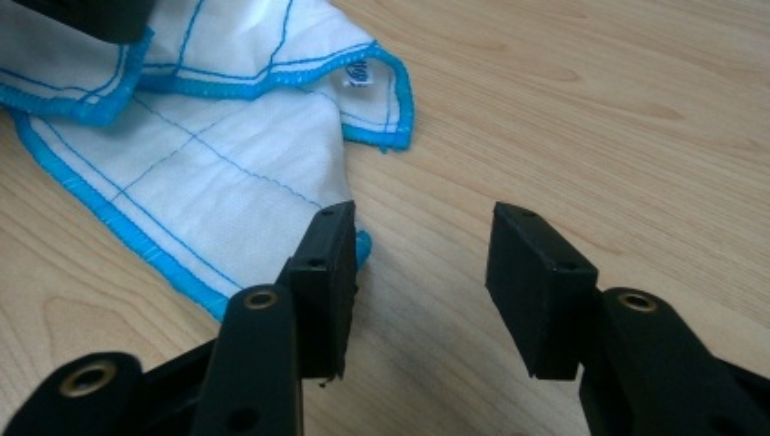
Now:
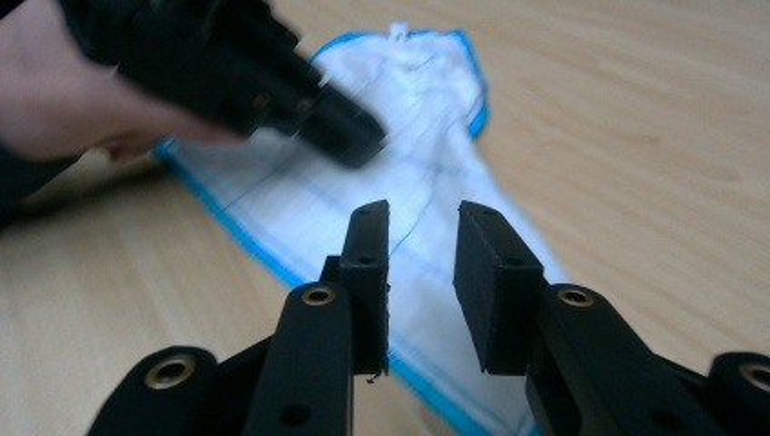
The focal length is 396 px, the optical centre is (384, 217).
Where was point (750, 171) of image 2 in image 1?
[589, 71]
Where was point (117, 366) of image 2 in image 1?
out of view
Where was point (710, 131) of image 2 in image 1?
[553, 35]
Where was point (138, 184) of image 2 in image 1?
out of view
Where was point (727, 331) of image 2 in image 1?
[572, 232]
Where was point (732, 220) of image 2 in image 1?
[575, 120]
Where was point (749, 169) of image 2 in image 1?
[587, 69]
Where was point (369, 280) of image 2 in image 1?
on the gripper
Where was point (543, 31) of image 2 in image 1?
out of view
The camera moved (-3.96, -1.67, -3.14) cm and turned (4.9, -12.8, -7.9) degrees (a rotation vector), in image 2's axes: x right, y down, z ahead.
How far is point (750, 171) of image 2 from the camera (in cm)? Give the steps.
In image 1: (589, 71)
Lens distortion: small
Corrected for the turn = (589, 71) rotated by (-4.9, 12.8, 7.9) degrees = (730, 128)
Shift in y = 128 - 171 = -43 px
Pixels from centre = 128 - 217 = -89 px
Depth = (focal length * move down - pixels from centre * move ahead) / shift = (396 * (-1.67) - (-89) * (-3.14)) / (-43) = (-661.32 - 279.46) / (-43) = -940.78 / (-43) = 21.9 cm
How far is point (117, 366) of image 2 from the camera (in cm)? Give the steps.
In image 1: out of view, so can't triangulate
Depth by eye: about 16.5 cm
